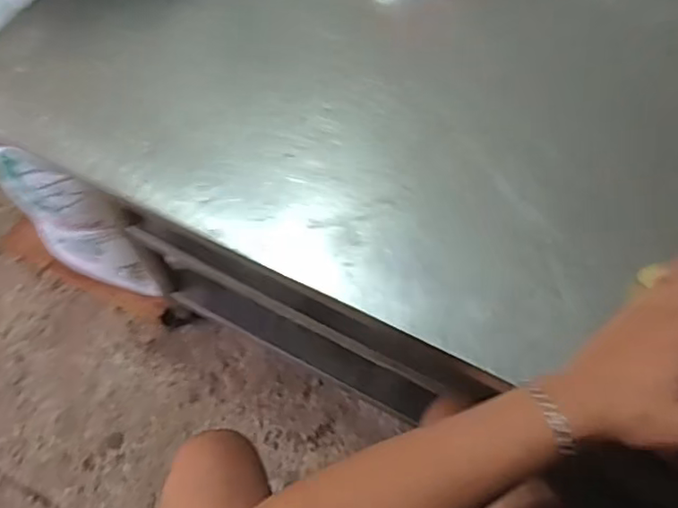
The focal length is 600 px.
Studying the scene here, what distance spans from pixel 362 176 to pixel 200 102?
0.654 ft

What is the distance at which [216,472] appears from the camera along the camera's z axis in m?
0.68

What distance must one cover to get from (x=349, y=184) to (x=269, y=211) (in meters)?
0.08

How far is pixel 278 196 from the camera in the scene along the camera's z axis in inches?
22.18

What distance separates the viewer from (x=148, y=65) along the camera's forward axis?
2.081ft

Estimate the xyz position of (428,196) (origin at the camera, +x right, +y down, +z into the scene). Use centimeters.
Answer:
(8.2, -5.4, 54.0)

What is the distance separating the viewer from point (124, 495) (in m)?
1.18

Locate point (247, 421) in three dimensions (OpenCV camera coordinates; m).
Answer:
(-0.183, 0.330, 1.233)

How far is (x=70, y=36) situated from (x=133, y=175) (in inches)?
8.37

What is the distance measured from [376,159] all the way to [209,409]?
0.85 m

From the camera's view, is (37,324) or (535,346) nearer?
(535,346)

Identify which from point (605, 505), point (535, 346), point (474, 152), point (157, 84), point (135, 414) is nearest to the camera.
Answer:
point (535, 346)

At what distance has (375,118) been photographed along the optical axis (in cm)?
58.8

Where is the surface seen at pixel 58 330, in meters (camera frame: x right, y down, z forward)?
(-0.609, 0.160, 1.315)

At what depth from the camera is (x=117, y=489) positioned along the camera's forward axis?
118.8cm

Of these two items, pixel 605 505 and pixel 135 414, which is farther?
pixel 135 414

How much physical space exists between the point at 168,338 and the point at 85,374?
182mm

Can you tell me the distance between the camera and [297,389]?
4.146 ft

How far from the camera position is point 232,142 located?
1.956 feet

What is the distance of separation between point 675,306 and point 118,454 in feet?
3.58

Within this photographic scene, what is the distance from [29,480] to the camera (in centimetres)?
118.9

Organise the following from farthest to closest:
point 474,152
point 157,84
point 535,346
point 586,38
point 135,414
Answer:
point 135,414 → point 586,38 → point 157,84 → point 474,152 → point 535,346

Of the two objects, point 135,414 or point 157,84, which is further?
point 135,414
